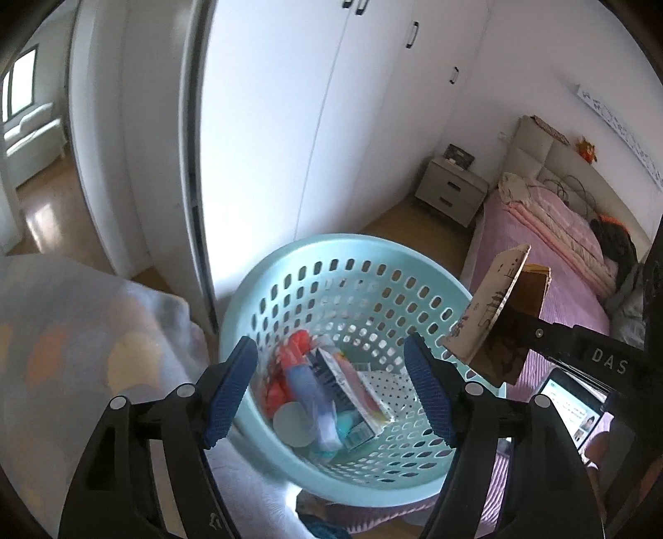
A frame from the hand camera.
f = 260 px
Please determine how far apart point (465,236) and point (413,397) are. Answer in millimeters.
1801
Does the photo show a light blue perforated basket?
Yes.
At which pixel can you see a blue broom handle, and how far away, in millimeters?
Can't see any blue broom handle.
